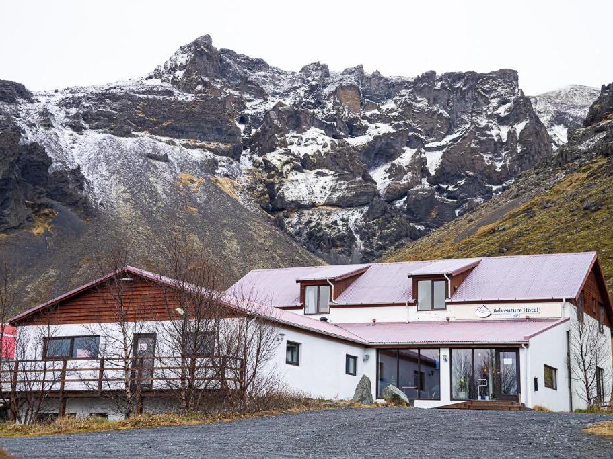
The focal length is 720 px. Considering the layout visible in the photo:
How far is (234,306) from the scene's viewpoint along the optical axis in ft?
76.0

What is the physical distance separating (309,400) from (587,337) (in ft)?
49.9

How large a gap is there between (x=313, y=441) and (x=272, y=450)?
4.45 ft

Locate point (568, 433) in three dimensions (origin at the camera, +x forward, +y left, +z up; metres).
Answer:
(15.37, -5.56, -4.32)

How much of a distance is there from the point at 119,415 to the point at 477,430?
536 inches

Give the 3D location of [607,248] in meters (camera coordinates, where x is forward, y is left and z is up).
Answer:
(75.69, -31.38, -1.97)

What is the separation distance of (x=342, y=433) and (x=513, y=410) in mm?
11587

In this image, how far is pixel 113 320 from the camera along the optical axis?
2681cm

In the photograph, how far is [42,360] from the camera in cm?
2401

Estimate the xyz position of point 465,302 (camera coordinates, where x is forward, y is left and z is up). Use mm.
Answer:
(33323, -7339, -3380)

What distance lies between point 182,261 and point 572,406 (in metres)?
18.3

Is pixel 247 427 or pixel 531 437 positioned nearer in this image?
pixel 531 437

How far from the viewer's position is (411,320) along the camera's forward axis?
3449cm

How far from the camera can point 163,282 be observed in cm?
2441

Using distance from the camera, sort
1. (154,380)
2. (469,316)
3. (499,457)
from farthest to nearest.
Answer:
(469,316) > (154,380) > (499,457)

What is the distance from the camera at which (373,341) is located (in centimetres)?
3045

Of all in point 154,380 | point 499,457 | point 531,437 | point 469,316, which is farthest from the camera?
point 469,316

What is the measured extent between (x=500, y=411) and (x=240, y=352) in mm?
8439

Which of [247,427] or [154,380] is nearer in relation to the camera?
[247,427]

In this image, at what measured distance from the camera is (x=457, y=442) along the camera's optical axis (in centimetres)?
1428

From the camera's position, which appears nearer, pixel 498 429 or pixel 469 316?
pixel 498 429

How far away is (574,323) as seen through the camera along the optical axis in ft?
106

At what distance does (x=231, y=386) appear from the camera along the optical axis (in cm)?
2174
